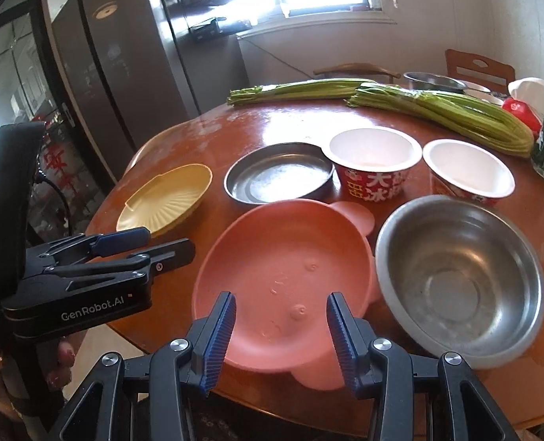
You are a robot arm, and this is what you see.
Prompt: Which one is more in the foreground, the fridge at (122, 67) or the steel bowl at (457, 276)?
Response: steel bowl

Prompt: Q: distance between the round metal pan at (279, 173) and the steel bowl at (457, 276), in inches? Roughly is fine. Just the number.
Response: 10

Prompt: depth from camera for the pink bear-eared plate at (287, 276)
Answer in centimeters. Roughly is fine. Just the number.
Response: 20

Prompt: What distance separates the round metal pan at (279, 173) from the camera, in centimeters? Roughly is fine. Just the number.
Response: 32

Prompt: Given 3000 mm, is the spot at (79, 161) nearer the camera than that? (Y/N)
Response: Y.

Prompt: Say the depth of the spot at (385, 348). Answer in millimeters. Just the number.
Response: 68

